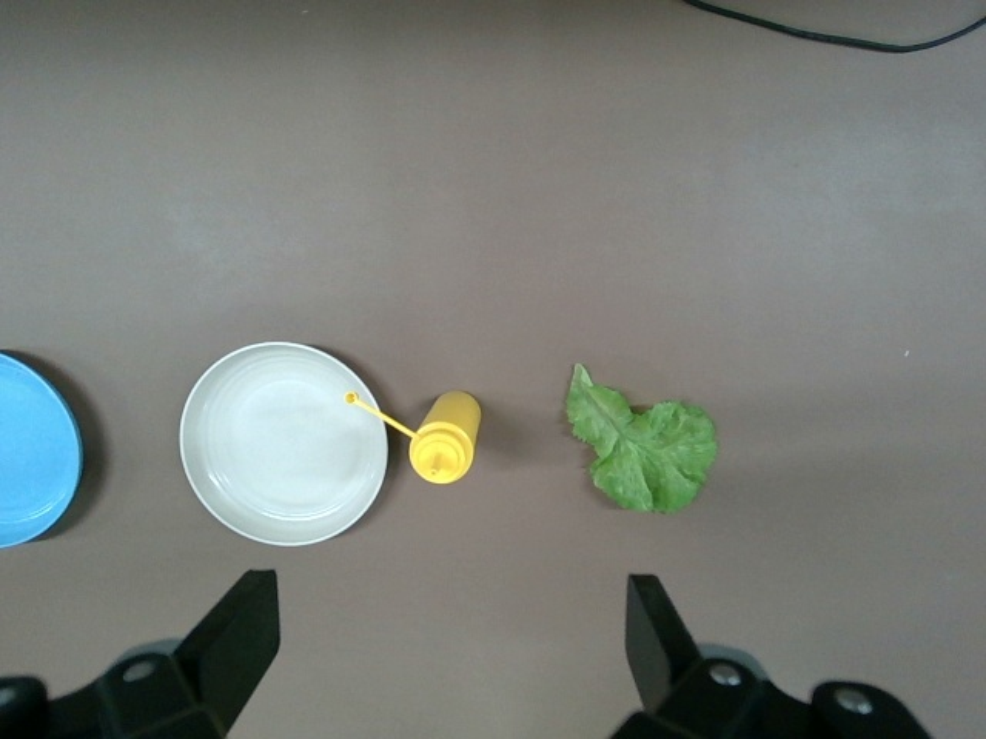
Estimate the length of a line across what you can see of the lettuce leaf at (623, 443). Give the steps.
Real size ≈ 13.9 cm
Edges: (571, 424), (706, 474)
Size in the image = √((706 − 571)² + (474 − 424)²) = 144 px
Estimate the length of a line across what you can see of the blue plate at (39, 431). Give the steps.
Real size ≈ 15.5 cm
Edges: (40, 376), (40, 533)
Size in the image = 533 − 376 = 157 px
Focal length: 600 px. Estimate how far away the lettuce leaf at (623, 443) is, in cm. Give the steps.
Depth = focal length × real size / size in the image = 600 × 13.9 / 144 = 57.9 cm
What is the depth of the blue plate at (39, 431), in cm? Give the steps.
Depth = focal length × real size / size in the image = 600 × 15.5 / 157 = 59.2 cm
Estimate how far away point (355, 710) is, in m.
0.623
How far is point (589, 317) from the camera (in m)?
0.564
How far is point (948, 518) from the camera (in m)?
0.584
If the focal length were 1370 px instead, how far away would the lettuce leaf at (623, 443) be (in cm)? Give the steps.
Depth = focal length × real size / size in the image = 1370 × 13.9 / 144 = 132.2 cm
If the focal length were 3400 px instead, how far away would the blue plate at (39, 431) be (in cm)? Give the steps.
Depth = focal length × real size / size in the image = 3400 × 15.5 / 157 = 335.7 cm
